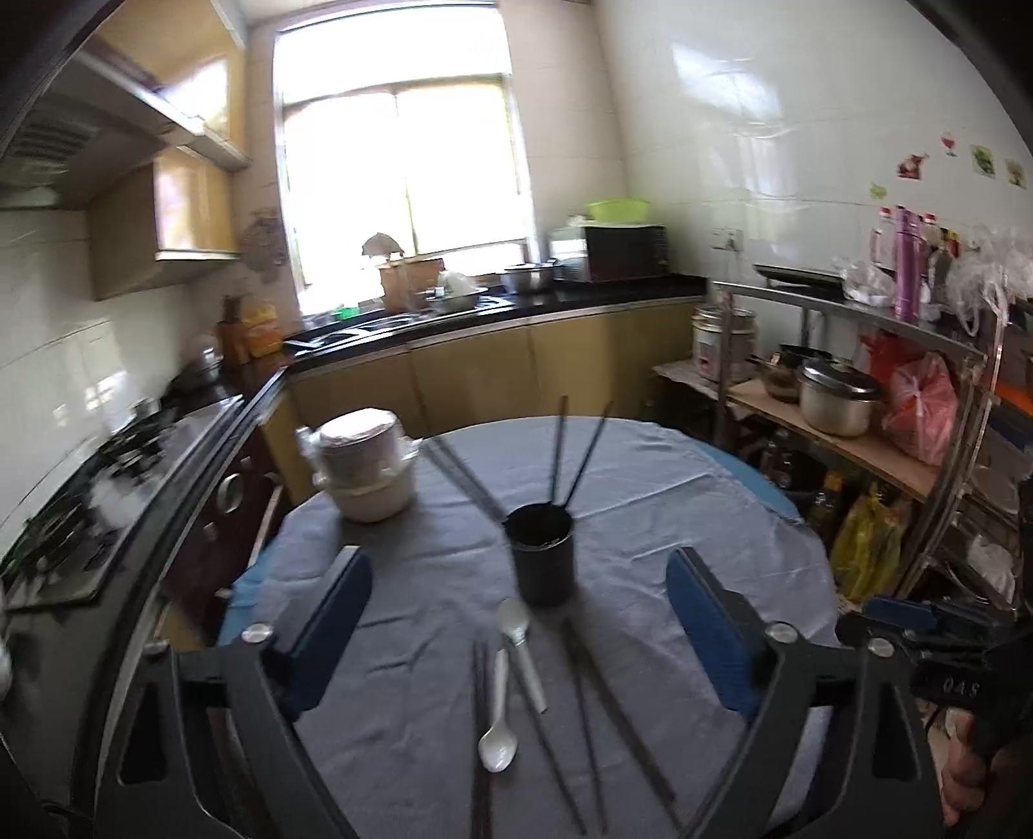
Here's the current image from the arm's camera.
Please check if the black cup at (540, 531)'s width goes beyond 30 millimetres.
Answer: yes
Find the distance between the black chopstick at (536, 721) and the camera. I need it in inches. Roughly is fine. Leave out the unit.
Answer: 12
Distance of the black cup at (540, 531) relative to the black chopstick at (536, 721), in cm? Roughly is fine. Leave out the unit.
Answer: 22
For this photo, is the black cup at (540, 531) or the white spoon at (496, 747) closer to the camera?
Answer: white spoon
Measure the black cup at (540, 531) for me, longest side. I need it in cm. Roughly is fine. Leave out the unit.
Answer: 12
